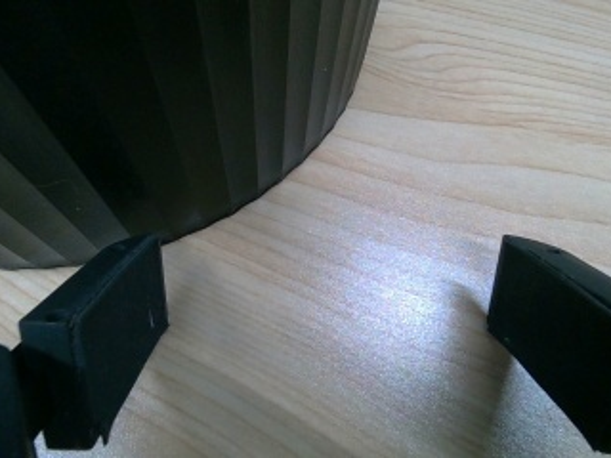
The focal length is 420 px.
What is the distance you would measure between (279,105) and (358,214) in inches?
1.55

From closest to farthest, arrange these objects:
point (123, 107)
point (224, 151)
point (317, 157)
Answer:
point (123, 107)
point (224, 151)
point (317, 157)

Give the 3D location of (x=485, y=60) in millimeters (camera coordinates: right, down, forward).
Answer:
(63, -60, 148)

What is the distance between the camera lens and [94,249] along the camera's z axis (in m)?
0.088

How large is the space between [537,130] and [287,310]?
9.8cm

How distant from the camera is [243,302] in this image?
0.102 meters

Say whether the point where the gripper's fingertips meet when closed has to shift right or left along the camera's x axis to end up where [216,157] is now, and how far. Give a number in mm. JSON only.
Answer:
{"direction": "left", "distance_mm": 24}

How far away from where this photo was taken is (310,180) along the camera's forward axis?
0.121m

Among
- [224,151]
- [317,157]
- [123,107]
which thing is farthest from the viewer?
[317,157]

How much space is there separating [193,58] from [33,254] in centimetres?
6.6

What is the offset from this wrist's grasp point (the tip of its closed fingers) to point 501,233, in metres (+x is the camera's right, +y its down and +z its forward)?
(0.048, -0.005, 0.002)

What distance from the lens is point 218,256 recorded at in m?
0.108

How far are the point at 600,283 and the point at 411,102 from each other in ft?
0.280

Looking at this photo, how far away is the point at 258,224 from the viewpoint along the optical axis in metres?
0.113

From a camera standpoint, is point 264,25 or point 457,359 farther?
point 457,359

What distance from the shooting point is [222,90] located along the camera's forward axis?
0.074 meters

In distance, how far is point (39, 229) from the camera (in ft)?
0.282

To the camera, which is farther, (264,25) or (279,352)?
(279,352)

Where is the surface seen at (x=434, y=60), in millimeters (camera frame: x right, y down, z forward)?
(45, -59, 147)

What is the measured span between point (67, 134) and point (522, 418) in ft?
0.349

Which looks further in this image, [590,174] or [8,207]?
[590,174]

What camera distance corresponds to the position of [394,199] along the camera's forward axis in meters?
0.118

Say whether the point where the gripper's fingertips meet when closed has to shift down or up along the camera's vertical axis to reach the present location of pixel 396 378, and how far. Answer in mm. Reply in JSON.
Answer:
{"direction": "down", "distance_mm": 28}

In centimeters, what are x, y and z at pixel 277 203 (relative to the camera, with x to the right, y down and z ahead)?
(-0.8, -0.7, 11.7)

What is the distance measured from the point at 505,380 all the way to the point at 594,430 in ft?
0.099

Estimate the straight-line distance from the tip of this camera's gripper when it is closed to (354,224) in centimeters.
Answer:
1.1

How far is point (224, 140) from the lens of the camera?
8.6 cm
